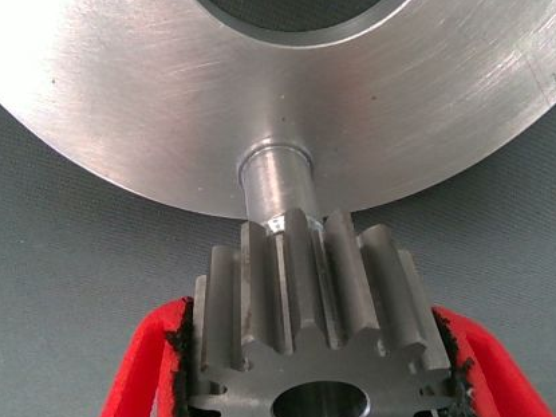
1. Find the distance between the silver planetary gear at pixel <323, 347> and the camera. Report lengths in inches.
2.8
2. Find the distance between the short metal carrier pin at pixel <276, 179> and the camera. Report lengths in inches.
4.0
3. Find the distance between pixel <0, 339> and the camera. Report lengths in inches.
5.9
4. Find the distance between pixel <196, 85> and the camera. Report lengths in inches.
3.9
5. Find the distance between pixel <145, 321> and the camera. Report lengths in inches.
3.3
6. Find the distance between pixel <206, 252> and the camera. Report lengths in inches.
5.4
